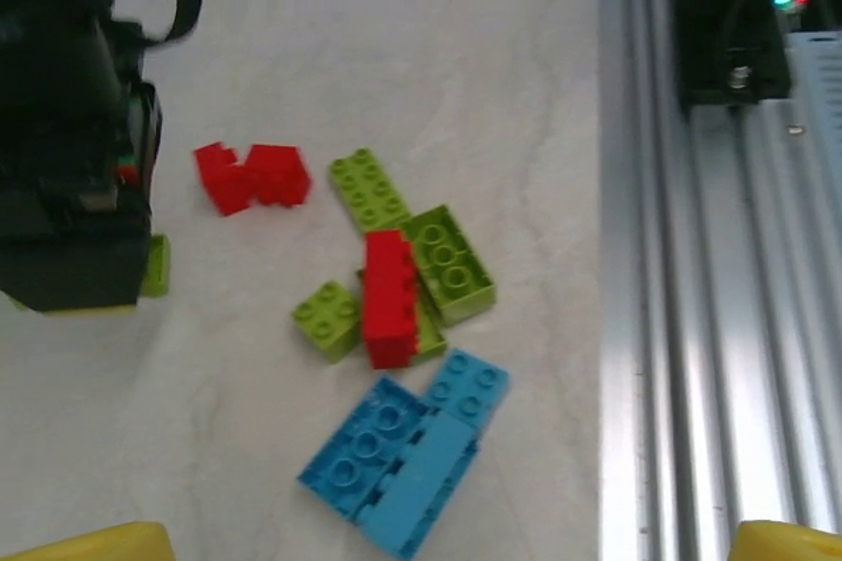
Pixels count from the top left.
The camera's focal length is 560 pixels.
<question>to avoid bumping into the red lego near x=389, y=277, should the gripper go left or right?
1: right
2: left</question>
<answer>1</answer>
<question>If the red lego near x=389, y=277 were slid to the long blue brick near x=469, y=387, which way would it move in the image, down or up?
1: up
2: down</question>
<answer>2</answer>
<question>Right or left — which way should the gripper go to line up with the long blue brick near x=469, y=387?
1: left
2: right</question>
<answer>2</answer>
